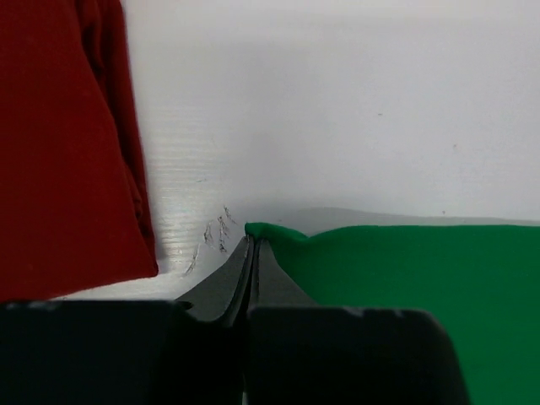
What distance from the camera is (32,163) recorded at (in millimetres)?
138

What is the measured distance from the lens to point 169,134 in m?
0.183

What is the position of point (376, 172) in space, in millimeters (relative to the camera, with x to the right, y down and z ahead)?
(65, -19, 199)

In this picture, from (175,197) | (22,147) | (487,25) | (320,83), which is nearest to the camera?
(22,147)

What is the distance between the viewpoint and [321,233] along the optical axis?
0.622ft

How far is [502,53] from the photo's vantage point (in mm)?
223

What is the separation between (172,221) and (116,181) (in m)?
0.040

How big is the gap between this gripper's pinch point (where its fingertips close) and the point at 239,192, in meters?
0.045

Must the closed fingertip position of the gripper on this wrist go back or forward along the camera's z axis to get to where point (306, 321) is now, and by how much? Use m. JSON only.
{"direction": "back", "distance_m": 0.117}

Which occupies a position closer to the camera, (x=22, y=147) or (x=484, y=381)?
(x=22, y=147)

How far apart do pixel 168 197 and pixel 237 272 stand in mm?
95

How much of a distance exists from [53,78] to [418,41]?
0.692ft

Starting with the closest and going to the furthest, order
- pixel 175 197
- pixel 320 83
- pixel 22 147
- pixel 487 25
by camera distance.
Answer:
pixel 22 147 → pixel 175 197 → pixel 320 83 → pixel 487 25

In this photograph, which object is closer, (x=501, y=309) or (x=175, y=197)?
(x=175, y=197)

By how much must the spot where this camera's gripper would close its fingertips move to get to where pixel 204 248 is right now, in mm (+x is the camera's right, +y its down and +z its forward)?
(-29, 6, 30)

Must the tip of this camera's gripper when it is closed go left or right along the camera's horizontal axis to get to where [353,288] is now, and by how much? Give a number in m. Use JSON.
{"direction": "right", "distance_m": 0.054}

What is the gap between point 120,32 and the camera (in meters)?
0.177

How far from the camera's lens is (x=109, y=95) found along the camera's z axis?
16.5cm

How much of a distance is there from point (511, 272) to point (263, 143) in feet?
0.570

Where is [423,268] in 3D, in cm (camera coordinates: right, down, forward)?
(9.2, 3.8, 19.6)

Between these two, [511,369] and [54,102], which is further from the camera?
[511,369]

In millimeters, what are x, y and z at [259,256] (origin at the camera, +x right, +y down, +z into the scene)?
(-3, 18, 114)

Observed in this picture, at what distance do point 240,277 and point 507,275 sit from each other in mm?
192

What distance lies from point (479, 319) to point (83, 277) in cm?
22.1

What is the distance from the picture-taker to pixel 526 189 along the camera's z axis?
21.4 centimetres

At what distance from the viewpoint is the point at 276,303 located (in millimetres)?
77

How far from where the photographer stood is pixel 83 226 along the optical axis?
0.467 feet
